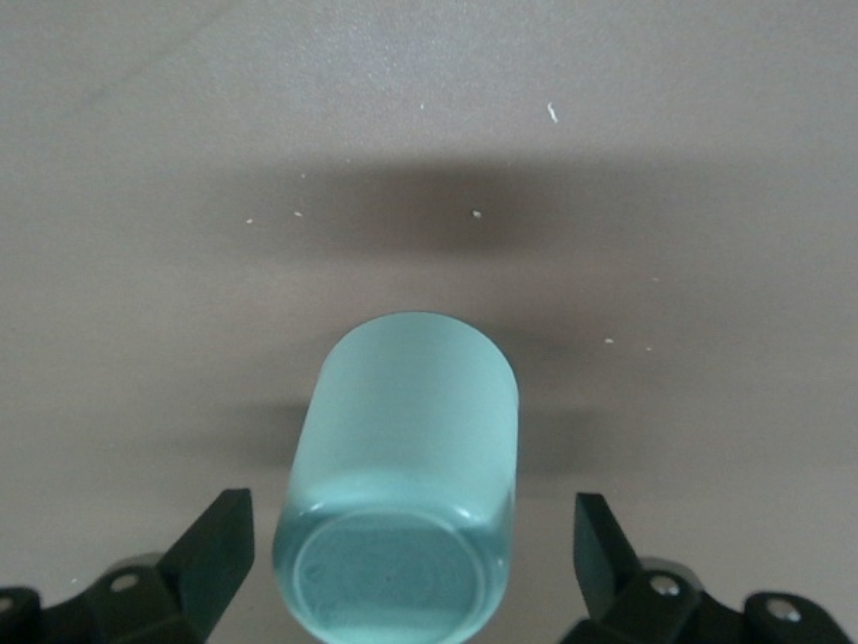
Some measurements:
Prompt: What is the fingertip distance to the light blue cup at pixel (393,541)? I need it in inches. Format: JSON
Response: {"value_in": 1.7}

